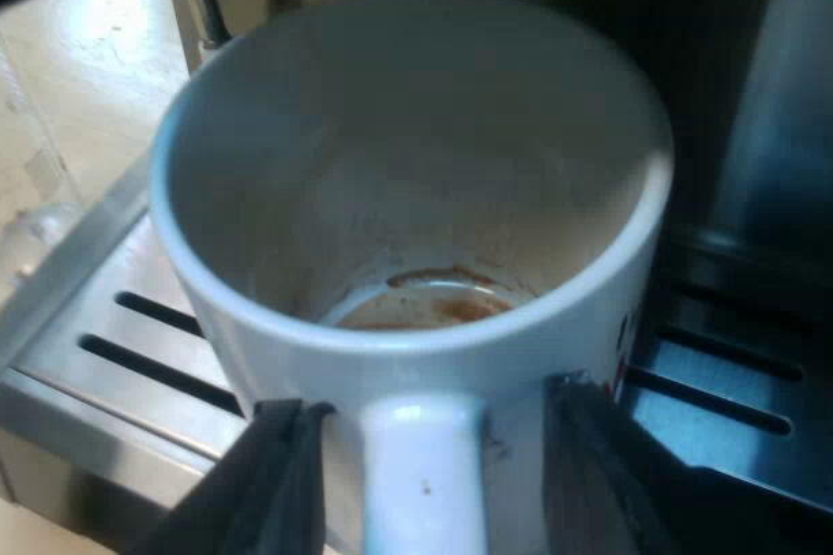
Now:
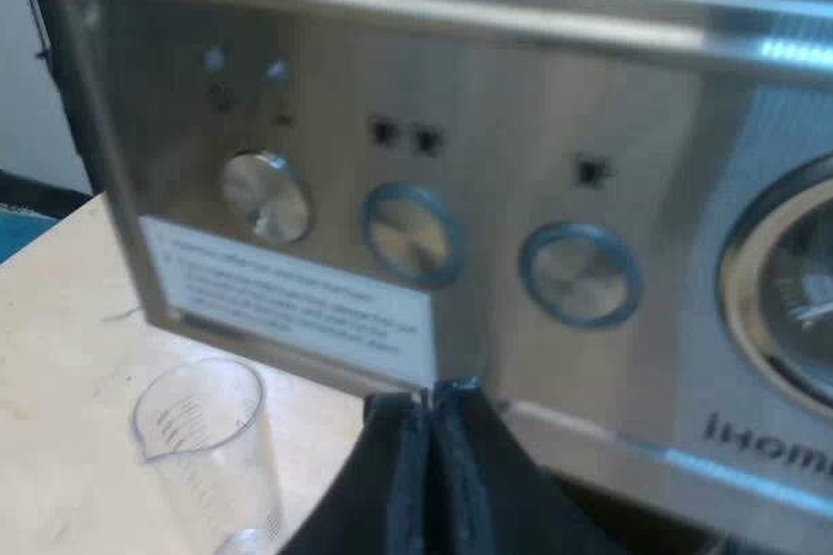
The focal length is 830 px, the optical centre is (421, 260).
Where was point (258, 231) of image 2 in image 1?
out of view
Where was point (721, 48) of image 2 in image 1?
out of view
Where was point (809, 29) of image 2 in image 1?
out of view
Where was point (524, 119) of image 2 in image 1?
out of view
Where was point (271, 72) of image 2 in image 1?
out of view
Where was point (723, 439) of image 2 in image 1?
out of view
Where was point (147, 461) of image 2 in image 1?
out of view
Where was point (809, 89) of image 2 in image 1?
out of view
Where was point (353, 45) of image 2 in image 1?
out of view
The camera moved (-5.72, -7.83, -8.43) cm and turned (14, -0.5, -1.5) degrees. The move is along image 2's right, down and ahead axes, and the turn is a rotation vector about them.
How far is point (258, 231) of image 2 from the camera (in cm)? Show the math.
Same point in image 1: out of view, so can't triangulate
Estimated depth ~ 16.4 cm
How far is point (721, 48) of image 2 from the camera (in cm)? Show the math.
Same point in image 1: out of view, so can't triangulate
Estimated depth ~ 10.4 cm
